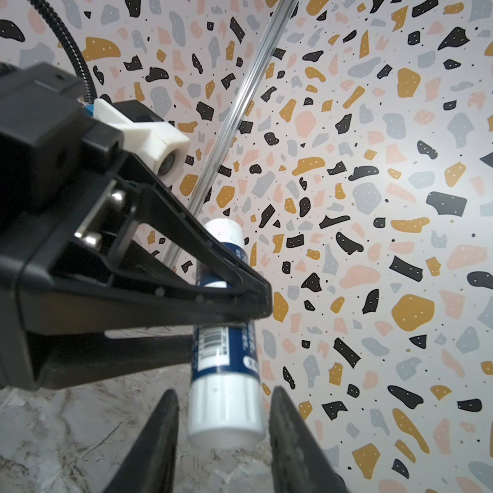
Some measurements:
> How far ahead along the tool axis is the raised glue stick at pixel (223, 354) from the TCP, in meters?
0.007
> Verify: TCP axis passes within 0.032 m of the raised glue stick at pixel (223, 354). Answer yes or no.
Yes
